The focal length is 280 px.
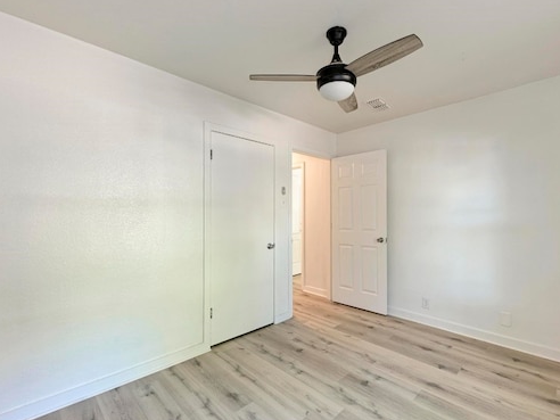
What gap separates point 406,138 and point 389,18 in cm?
191

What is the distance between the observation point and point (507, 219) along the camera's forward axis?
257 centimetres

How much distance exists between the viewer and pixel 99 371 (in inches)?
85.4

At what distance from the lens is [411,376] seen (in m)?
2.17

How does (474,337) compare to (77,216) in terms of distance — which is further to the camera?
(474,337)

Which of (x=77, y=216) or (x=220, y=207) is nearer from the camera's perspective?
(x=77, y=216)

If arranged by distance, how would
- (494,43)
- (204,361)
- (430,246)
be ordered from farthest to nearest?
(430,246)
(204,361)
(494,43)

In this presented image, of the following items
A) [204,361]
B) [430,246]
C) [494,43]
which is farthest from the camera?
[430,246]

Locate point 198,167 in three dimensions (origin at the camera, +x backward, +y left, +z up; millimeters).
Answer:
(-2690, 733, 386)

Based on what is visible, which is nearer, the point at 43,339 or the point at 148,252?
the point at 43,339

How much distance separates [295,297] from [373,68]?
11.3ft

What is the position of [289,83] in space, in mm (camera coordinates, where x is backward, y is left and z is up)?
(-2556, -98, 1130)

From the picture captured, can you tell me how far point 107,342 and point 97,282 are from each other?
451 mm

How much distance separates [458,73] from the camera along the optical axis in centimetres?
231

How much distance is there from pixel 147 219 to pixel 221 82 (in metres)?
1.36

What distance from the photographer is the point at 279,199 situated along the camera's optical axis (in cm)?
339

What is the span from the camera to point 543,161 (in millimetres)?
2359

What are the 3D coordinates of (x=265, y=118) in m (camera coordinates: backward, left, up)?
(-3.24, 0.15, 1.03)

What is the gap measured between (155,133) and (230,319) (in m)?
1.88

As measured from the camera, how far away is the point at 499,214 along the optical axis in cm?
262

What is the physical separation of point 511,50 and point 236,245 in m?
2.83

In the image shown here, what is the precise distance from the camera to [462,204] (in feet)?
9.43

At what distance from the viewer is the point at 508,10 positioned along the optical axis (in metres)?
1.58
